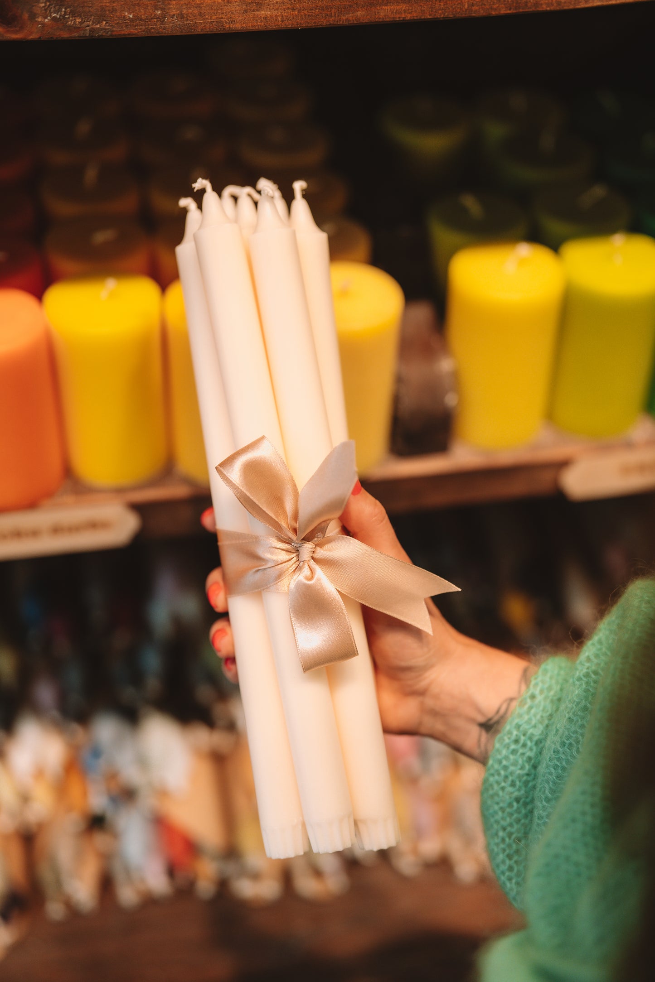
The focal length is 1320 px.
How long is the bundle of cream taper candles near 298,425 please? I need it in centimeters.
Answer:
27.5
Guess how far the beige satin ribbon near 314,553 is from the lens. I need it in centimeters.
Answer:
54.3
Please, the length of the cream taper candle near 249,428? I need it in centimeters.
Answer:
27.8
